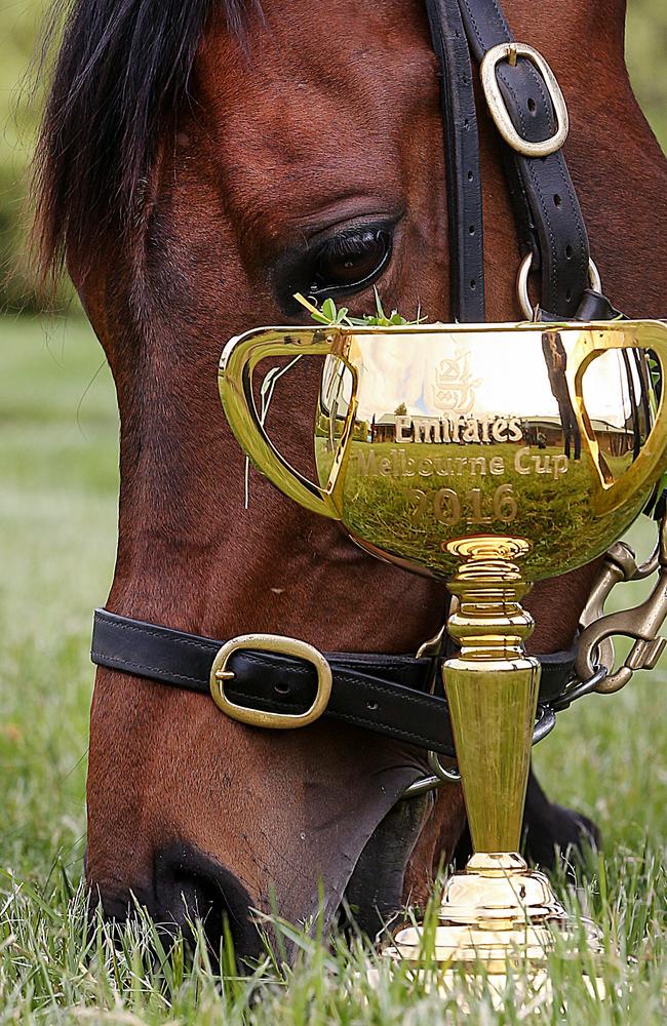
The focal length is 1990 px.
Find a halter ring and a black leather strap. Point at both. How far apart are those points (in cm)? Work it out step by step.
Halter ring: pixel (524, 284), depth ≈ 104.8 cm
Black leather strap: pixel (292, 679), depth ≈ 102.2 cm
Gap in the image plane ≈ 24.0 cm
Depth gap = 104.8 - 102.2 = 2.6 cm
Distance = √(gap in the image plane² + depth gap²) = √(24.0² + 2.6²) = 24.1 cm
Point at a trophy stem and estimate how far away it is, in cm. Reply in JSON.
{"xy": [493, 782], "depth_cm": 98.0}
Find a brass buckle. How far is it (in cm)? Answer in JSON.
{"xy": [283, 650], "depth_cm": 101.7}
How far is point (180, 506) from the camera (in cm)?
102.7
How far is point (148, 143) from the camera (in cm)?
104.7
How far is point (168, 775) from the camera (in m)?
0.99
